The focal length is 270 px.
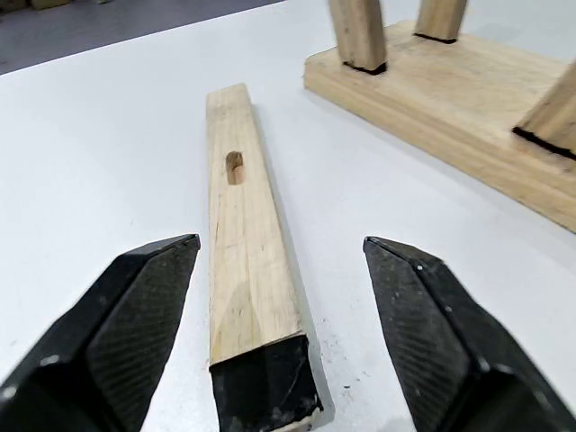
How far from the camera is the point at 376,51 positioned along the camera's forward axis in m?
0.204

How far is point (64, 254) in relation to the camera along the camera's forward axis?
0.158m

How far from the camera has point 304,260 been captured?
146 mm

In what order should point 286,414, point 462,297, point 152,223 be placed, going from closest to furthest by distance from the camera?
1. point 462,297
2. point 286,414
3. point 152,223

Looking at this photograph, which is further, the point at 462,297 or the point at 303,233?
the point at 303,233

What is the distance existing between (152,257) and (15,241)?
0.162m

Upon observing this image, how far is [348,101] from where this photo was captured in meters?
0.223

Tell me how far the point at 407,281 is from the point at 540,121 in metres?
0.149

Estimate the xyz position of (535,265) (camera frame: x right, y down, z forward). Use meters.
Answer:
(0.124, 0.018, 0.136)

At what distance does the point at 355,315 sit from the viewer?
12.6 cm

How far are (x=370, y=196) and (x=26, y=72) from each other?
419 mm

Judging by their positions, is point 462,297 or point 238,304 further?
point 238,304

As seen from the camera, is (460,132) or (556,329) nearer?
(556,329)

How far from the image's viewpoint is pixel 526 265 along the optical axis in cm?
13.6

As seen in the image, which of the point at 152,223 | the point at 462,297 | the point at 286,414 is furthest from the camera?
the point at 152,223

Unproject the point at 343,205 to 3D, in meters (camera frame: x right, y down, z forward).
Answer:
(0.034, -0.015, 0.165)

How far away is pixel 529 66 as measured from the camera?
203 mm

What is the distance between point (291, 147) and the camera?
7.91 inches

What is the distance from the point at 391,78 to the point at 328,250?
0.488 ft

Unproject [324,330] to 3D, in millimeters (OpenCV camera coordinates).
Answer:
(17, 46, 124)

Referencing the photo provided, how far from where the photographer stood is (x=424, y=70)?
210mm
